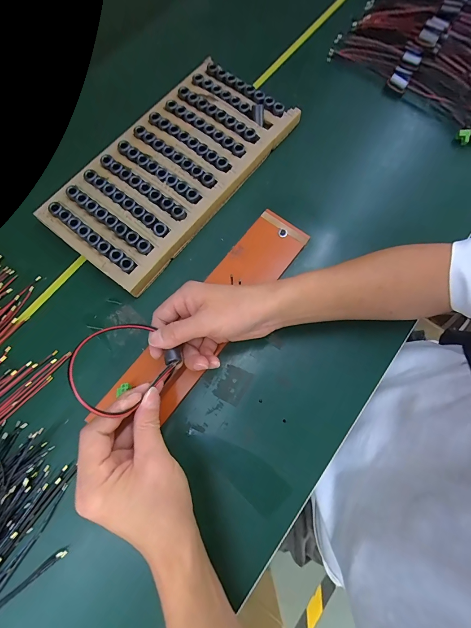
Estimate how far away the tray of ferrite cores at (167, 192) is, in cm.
41.2
